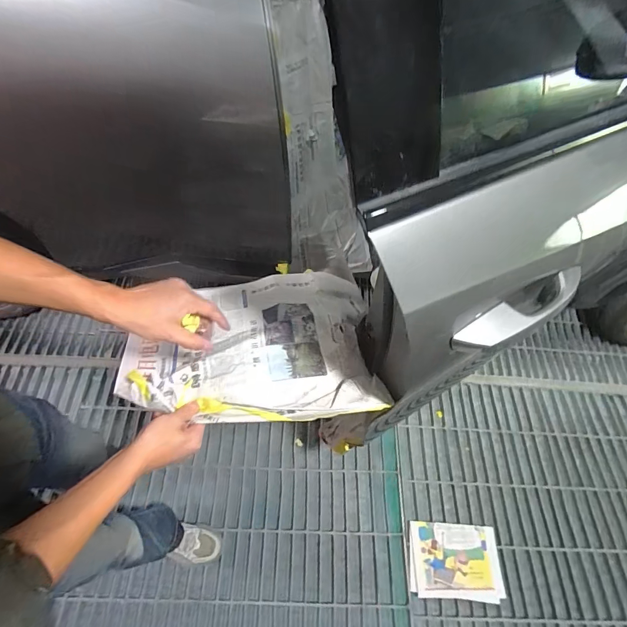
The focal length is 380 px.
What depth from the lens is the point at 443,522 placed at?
1.221 m

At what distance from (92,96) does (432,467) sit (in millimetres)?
1435

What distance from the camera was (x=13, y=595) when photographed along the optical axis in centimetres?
31.2

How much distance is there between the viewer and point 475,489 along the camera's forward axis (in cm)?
128.4

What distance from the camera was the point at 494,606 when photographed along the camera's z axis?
1122 mm

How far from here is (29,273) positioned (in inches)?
15.83

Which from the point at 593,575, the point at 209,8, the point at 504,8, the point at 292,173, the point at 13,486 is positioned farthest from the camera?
the point at 504,8

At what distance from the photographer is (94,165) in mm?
946

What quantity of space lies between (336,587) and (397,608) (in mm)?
183

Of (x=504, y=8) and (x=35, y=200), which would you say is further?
(x=504, y=8)

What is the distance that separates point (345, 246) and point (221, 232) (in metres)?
0.406

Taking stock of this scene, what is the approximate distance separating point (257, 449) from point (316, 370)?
829 millimetres

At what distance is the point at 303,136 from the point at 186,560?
1220 mm

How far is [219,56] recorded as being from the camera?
72.8cm

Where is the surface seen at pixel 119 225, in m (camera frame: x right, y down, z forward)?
(-0.554, -0.250, 1.079)

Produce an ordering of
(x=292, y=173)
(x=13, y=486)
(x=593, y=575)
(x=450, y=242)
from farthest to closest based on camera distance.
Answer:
(x=593, y=575) → (x=450, y=242) → (x=292, y=173) → (x=13, y=486)

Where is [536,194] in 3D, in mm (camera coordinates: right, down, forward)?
(519, -276, 883)

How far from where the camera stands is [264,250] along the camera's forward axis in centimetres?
120.7

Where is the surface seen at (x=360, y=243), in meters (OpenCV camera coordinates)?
(0.161, -0.238, 1.292)

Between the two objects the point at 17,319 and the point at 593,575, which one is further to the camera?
the point at 17,319

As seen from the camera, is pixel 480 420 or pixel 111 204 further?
pixel 480 420

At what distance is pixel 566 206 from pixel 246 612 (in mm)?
1372

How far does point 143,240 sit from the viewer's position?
3.700 ft
